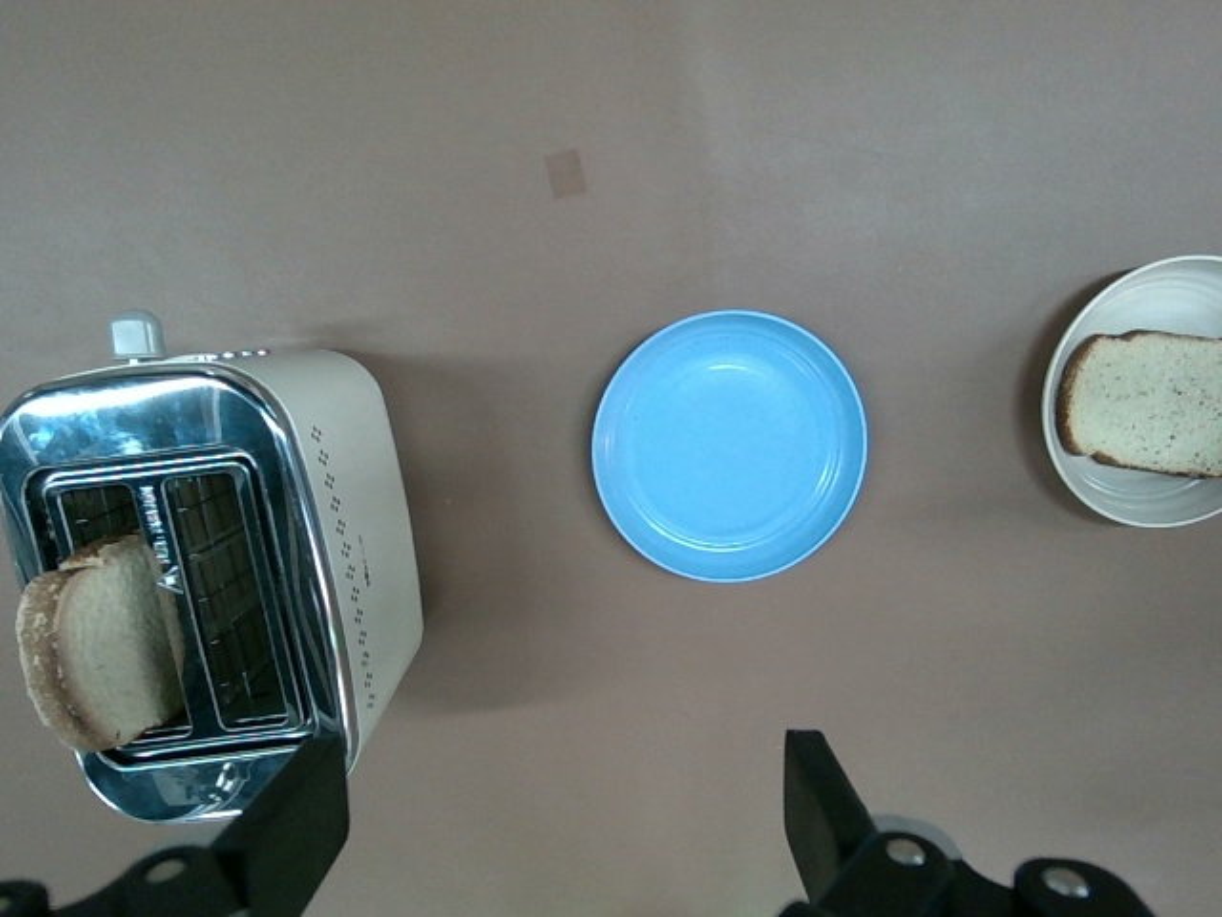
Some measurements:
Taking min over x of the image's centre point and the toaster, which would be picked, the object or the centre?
the object

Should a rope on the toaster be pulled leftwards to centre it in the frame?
no

